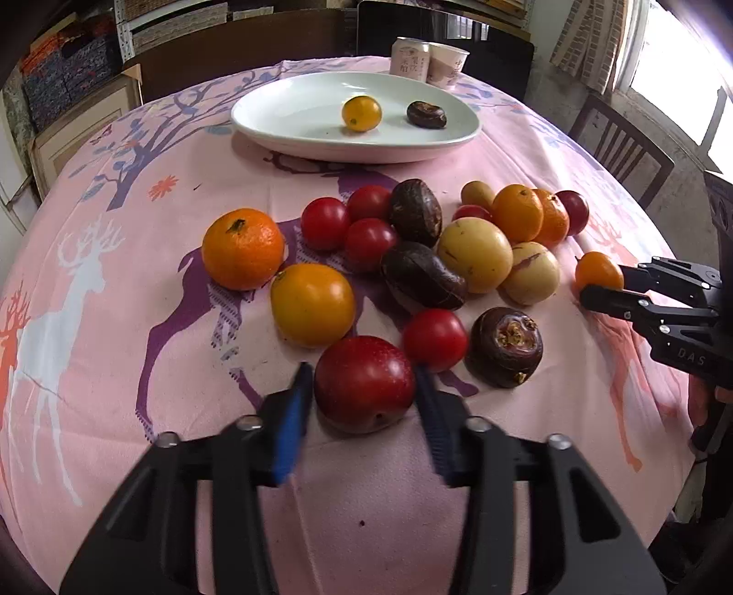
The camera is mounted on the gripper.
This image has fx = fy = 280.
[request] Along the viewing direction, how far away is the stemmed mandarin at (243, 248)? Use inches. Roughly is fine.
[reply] 5 in
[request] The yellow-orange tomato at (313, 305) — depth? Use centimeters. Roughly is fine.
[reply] 11 cm
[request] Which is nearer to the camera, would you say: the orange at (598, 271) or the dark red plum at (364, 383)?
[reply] The dark red plum
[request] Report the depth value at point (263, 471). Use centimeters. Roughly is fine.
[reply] 6 cm
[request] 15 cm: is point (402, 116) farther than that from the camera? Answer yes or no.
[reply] Yes
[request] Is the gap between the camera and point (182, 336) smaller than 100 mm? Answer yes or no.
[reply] No
